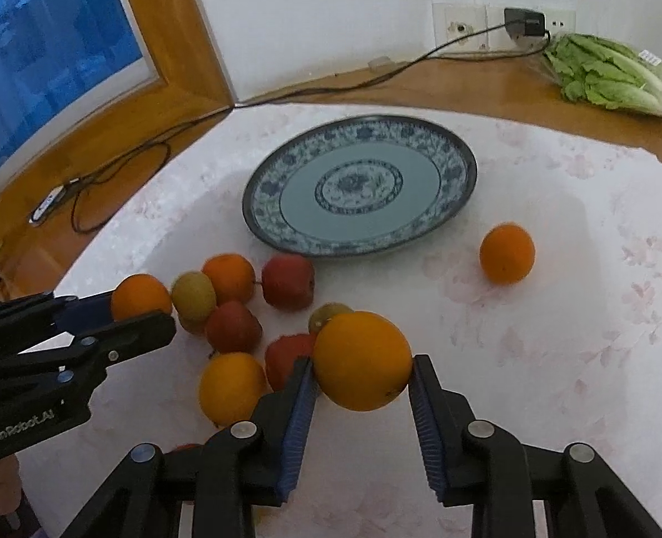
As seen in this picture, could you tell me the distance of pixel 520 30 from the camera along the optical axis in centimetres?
35.3

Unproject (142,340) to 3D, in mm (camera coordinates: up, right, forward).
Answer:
(-32, -89, 141)

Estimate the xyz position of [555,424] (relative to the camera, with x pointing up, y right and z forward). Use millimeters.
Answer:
(-73, 103, 122)

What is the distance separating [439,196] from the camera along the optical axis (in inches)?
8.88

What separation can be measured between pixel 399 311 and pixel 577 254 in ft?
0.399

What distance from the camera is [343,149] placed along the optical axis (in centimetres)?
29.4

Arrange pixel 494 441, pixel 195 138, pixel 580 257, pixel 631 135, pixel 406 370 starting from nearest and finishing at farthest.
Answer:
pixel 494 441
pixel 406 370
pixel 580 257
pixel 631 135
pixel 195 138

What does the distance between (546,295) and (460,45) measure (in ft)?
1.518

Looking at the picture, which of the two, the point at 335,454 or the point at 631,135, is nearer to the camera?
the point at 335,454

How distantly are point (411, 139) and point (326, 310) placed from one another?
0.184 meters

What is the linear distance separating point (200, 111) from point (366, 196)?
0.396 meters

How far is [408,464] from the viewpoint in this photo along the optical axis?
0.133m

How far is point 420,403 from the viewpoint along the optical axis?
3.59 inches

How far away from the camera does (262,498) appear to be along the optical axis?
0.060 metres

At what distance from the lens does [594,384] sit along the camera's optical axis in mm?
125

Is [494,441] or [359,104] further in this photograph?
[359,104]

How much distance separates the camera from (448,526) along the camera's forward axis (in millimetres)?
110

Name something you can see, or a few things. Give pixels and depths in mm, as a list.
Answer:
- wall socket (560, 21): 370 mm
- blue patterned plate (264, 215): 249 mm
- white flowered cloth (614, 327): 138 mm
- lone orange (507, 253): 163 mm
